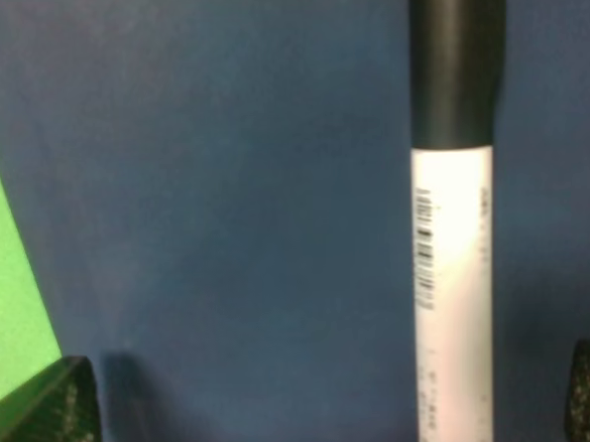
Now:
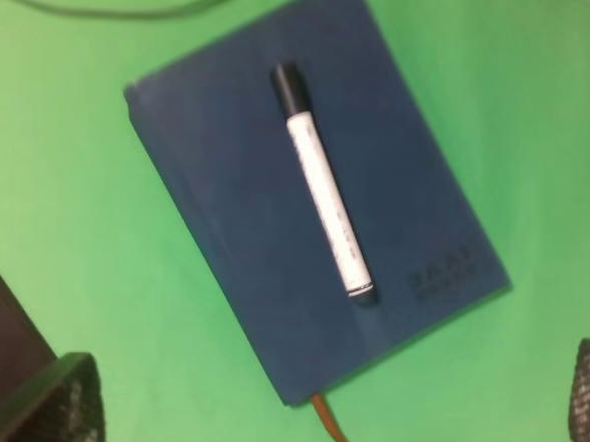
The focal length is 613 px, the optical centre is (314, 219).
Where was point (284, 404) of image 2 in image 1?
out of view
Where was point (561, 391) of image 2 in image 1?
out of view
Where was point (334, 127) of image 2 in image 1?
[530, 165]
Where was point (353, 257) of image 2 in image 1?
out of view
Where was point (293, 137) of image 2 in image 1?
[416, 171]
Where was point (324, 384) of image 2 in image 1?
out of view
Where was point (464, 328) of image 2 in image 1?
out of view
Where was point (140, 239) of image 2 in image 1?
out of view
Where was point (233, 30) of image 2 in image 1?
out of view
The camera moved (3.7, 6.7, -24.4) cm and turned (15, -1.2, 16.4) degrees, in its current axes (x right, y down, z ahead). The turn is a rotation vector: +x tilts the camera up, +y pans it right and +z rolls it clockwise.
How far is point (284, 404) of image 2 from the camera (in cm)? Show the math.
In image 1: out of view, so can't triangulate
Depth ≈ 37.2 cm
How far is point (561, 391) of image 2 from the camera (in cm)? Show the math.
In image 1: out of view, so can't triangulate
Depth ≈ 39.8 cm
